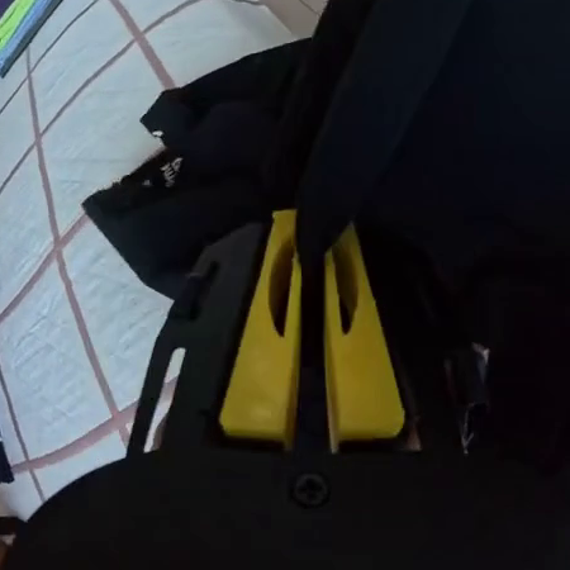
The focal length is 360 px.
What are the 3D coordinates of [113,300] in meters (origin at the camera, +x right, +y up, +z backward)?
(-0.191, -0.023, -0.375)

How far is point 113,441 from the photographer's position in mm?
364

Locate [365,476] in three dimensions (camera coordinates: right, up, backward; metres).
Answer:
(0.013, -0.032, -0.055)

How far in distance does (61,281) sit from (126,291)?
0.415ft

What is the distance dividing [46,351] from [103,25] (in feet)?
1.768

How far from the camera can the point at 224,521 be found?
0.051 meters

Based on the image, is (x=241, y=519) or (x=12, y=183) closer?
(x=241, y=519)

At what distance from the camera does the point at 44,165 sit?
0.463 metres

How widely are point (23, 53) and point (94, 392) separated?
78.8 centimetres

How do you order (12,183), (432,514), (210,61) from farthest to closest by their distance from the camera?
(12,183) → (210,61) → (432,514)

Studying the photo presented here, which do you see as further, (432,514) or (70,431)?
(70,431)

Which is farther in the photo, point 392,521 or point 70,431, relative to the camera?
point 70,431

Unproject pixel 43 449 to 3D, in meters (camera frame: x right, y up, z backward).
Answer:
(-0.334, -0.245, -0.415)

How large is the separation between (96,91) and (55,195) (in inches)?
6.59

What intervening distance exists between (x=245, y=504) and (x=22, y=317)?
0.547 metres

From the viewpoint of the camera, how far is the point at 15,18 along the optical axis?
0.525 m

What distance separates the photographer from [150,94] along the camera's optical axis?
39.0 centimetres

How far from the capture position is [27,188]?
477 mm

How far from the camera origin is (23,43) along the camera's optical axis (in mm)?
582

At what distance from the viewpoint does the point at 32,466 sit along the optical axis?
42.6 cm

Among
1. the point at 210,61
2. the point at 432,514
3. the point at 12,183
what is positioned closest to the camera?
the point at 432,514

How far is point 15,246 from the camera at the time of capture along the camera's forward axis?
47.0 centimetres

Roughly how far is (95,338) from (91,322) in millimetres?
20
